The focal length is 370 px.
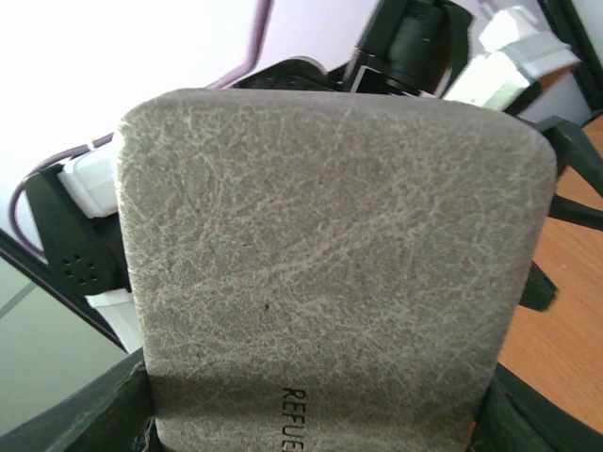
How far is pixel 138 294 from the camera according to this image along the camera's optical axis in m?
0.07

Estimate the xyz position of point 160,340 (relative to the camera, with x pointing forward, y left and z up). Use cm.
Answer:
(6.8, 2.6, -2.2)

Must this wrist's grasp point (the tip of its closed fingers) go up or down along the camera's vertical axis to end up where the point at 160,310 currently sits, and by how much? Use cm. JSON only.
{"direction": "up", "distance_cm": 1.7}

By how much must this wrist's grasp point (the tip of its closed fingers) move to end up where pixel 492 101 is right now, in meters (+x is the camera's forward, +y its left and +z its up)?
(0.090, -0.096, 0.095)

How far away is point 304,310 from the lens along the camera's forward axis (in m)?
0.06

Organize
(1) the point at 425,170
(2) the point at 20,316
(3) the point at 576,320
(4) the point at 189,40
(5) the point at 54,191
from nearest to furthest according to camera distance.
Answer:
(1) the point at 425,170
(5) the point at 54,191
(3) the point at 576,320
(4) the point at 189,40
(2) the point at 20,316

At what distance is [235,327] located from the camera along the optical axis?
0.216ft

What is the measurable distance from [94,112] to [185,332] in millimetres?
637

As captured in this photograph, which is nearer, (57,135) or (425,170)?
(425,170)

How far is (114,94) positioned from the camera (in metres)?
0.58

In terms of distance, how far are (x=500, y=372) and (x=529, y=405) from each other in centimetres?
1.0

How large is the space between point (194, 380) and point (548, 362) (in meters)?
0.40

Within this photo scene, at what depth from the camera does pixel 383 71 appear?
266 mm

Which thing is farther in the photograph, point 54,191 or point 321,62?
point 321,62

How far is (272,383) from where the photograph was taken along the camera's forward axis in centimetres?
7.0

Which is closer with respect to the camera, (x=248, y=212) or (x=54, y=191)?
(x=248, y=212)

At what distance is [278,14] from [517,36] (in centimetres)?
49.9

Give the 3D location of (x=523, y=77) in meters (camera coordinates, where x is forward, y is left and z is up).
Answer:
(0.172, -0.105, 0.069)

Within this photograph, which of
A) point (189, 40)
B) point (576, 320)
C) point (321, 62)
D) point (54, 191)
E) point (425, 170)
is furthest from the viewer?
point (321, 62)

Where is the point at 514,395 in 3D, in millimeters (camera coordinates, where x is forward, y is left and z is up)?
(63, -37, -30)

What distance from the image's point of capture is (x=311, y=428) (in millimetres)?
74

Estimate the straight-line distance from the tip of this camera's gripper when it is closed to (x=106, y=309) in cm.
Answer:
34.5

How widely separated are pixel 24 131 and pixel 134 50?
22.2cm

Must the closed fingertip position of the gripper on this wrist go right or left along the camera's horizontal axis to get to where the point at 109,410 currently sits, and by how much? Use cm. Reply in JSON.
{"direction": "left", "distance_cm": 3.2}

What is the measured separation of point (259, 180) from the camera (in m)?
0.06

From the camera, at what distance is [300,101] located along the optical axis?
0.05 metres
